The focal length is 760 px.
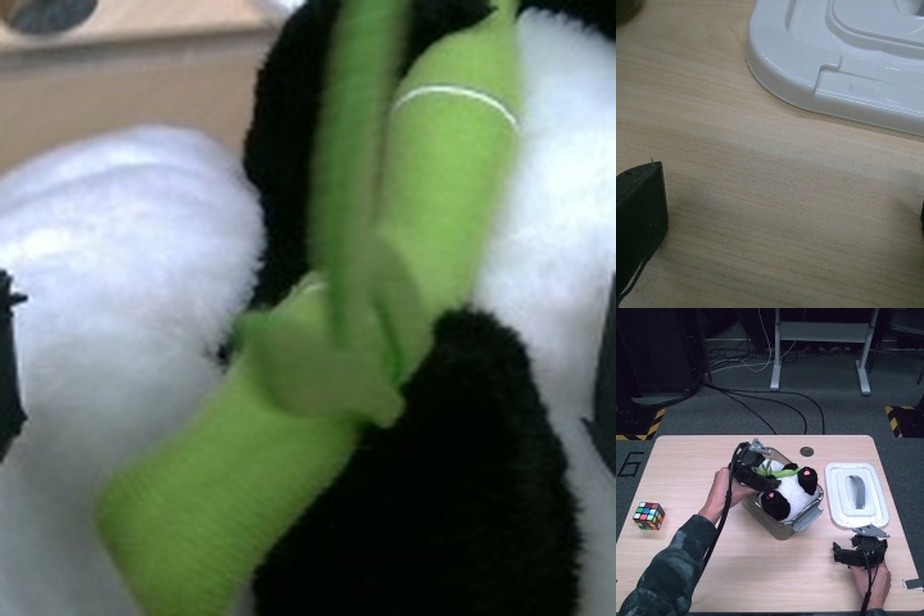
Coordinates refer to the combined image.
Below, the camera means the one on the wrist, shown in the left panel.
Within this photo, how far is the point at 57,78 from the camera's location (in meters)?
0.168

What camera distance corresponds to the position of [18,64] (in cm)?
16.4

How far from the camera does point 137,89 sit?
17.9 centimetres

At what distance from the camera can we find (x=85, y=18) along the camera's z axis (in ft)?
1.143

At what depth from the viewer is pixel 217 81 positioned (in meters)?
0.182

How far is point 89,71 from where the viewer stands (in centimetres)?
16.9

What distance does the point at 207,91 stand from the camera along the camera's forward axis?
0.184 meters

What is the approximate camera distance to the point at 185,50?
0.174m
